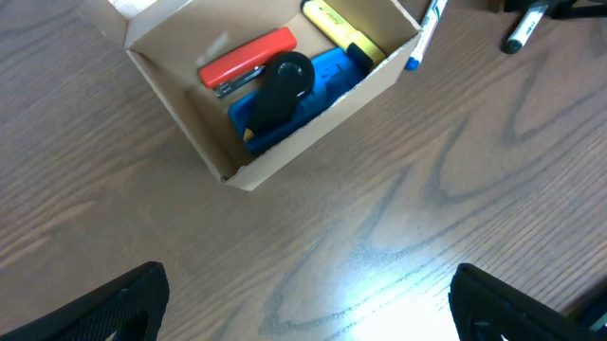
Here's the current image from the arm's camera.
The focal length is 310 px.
how far in front of the tool tip is the black-capped white marker, along the approach
(in millimeters)
about 270 mm
Left or right: which way must the jaws travel to line up with the black-capped white marker?
right
